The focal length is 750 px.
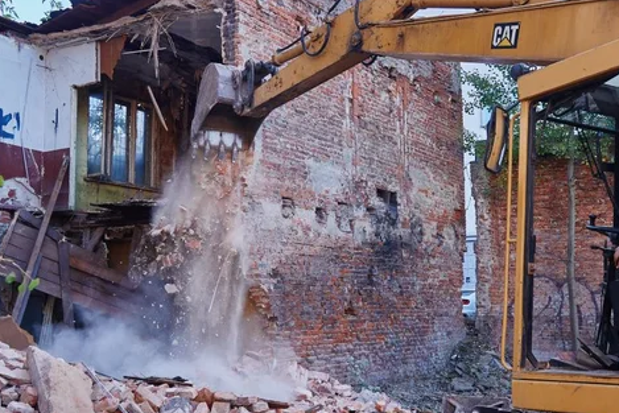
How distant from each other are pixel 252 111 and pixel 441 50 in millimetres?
3416

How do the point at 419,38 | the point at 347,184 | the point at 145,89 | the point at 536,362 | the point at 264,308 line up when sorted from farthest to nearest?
1. the point at 145,89
2. the point at 347,184
3. the point at 264,308
4. the point at 419,38
5. the point at 536,362

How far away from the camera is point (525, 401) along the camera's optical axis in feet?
12.3

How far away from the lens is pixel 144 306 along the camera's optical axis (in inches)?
419

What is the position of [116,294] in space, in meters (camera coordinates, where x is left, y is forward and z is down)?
(2.74, 10.92, 1.27)

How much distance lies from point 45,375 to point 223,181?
3.95 meters

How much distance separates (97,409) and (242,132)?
4062 mm

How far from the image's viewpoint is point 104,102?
1362 centimetres

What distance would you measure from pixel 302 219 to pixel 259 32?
8.64 ft

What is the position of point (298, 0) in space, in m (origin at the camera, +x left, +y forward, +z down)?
(0.14, 11.03, -2.98)

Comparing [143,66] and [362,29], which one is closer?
[362,29]

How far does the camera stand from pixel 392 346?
12372 millimetres

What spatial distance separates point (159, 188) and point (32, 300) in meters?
3.74

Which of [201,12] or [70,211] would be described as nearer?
[201,12]

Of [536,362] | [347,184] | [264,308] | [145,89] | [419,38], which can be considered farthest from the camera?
[145,89]

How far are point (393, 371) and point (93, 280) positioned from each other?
4974 mm

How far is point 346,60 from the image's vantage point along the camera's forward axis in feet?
21.9

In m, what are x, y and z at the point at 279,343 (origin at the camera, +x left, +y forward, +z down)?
(0.40, 10.09, 1.84)

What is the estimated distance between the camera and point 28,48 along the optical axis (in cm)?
1312

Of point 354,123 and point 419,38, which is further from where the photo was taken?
point 354,123

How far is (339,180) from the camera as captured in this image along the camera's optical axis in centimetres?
1152

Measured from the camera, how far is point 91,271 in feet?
35.6

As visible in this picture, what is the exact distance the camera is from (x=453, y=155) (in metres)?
14.6
